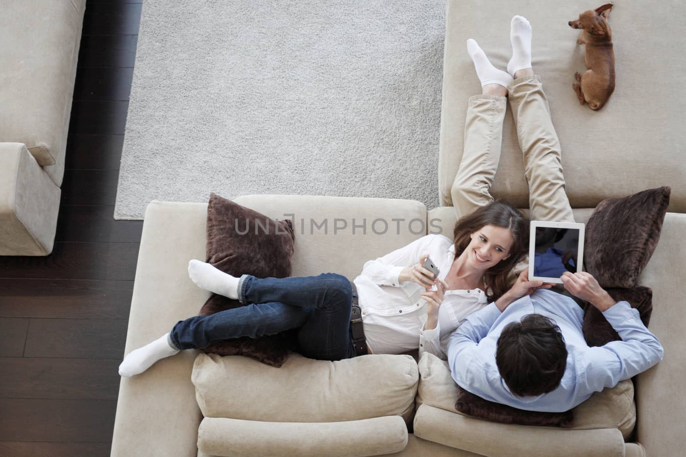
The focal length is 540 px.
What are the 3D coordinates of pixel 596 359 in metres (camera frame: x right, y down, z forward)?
(0.76, 0.39, 1.63)

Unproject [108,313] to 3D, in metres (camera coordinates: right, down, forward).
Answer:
(-1.04, 0.38, 2.38)

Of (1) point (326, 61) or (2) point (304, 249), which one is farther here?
(1) point (326, 61)

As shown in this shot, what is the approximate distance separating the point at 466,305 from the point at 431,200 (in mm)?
738

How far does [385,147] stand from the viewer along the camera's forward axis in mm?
2589

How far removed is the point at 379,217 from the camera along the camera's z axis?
2048 mm

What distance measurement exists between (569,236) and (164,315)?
1388 millimetres

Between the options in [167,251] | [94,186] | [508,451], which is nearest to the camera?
[508,451]

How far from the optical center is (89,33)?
9.32ft

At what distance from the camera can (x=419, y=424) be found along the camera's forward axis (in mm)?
1692

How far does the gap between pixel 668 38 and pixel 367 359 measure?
5.64ft

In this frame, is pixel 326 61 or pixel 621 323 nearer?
pixel 621 323

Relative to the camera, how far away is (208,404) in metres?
1.68

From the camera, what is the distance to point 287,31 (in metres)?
2.77

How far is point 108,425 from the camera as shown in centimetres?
220

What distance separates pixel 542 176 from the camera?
6.41 ft

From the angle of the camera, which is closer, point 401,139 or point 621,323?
point 621,323

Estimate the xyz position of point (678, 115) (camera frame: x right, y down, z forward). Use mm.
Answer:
(1272, -432, 2058)

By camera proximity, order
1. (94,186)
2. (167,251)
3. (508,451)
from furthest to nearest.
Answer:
1. (94,186)
2. (167,251)
3. (508,451)

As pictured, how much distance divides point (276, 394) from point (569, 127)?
1.46 metres

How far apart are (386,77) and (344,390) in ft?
5.31

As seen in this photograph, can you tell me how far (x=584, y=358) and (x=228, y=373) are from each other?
1.09m

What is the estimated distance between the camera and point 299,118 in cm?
263
